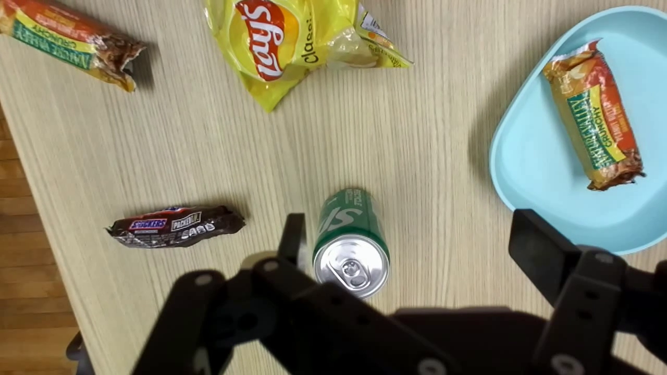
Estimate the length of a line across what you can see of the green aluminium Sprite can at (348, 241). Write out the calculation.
True size ≈ 5.1 cm
Opposite edges: (318, 236), (387, 248)
Size in pixels = √((387 - 318)² + (248 - 236)²) = 70 px
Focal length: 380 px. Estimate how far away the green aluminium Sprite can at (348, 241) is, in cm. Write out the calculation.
Depth = focal length · true size / size in pixels = 380 · 5.1 / 70 = 27.7 cm
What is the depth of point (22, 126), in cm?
35.8
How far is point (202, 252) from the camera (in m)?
0.39
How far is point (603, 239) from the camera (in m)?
0.35
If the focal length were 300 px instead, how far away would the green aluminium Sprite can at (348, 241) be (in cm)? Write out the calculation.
Depth = focal length · true size / size in pixels = 300 · 5.1 / 70 = 21.9 cm
